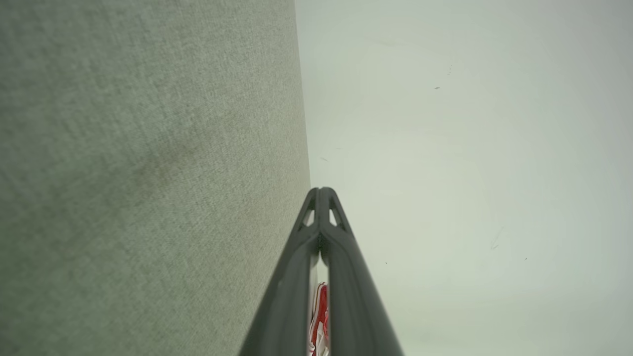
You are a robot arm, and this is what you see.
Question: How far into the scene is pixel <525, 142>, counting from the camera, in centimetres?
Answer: Depth: 40.2 centimetres.

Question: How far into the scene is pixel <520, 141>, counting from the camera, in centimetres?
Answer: Depth: 40.3 centimetres.

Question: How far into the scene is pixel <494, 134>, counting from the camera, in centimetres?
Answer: Depth: 40.4 centimetres.

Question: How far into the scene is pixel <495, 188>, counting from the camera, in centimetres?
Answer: Depth: 42.8 centimetres.

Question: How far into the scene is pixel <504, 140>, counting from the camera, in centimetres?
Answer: Depth: 40.5 centimetres.

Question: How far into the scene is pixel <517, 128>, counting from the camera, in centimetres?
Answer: Depth: 39.9 centimetres.

